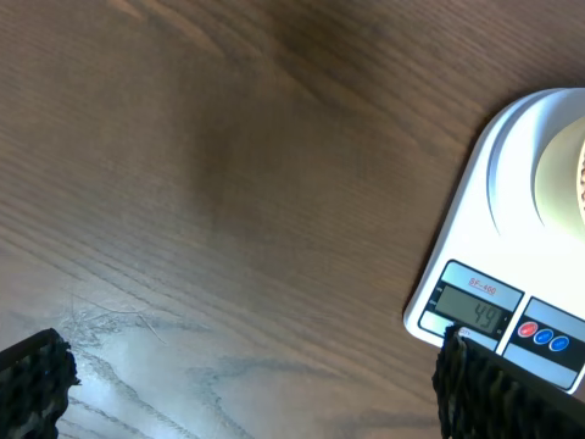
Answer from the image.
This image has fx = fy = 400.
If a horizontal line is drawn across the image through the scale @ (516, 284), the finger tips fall below it.
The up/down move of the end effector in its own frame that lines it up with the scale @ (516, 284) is 96 millimetres down.
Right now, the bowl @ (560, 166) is 247 millimetres from the gripper tips.
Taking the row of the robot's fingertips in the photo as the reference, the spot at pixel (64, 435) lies below it.
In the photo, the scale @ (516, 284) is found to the right of the gripper.
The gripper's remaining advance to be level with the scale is 167 millimetres.
